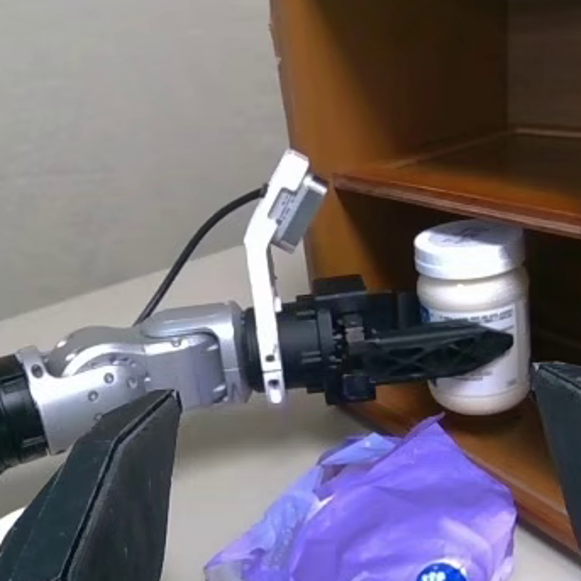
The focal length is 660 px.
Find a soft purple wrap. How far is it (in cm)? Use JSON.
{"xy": [395, 527], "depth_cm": 26.6}
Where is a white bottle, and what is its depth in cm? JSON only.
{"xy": [475, 280], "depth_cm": 33.6}
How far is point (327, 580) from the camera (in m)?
0.251
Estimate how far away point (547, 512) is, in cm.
31.8
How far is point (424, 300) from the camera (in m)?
0.354
